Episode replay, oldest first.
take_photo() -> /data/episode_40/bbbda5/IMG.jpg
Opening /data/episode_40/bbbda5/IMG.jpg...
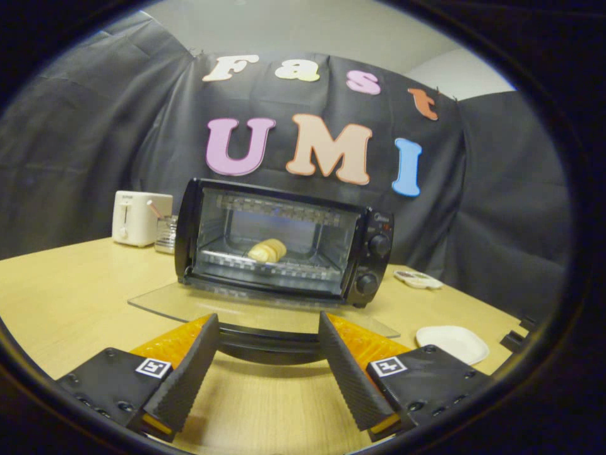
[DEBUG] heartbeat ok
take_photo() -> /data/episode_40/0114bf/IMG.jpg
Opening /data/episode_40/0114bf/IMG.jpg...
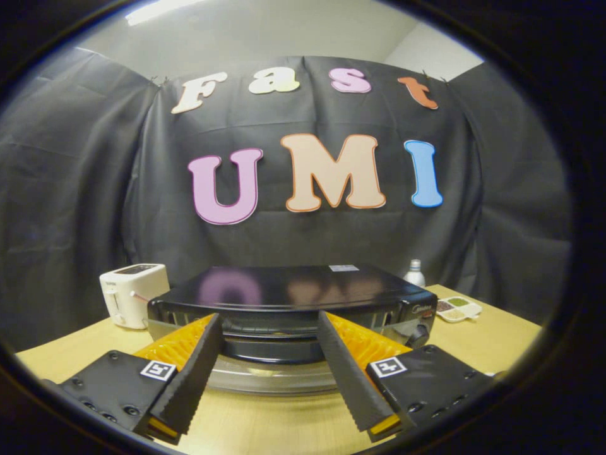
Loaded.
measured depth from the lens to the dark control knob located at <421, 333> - 186 mm
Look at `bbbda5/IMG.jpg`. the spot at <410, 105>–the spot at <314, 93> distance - 588 mm
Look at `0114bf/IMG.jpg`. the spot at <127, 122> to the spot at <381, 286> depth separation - 341 mm
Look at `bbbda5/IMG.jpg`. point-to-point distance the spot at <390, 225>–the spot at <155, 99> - 1228 mm
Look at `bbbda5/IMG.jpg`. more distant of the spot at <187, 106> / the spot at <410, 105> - the spot at <410, 105>
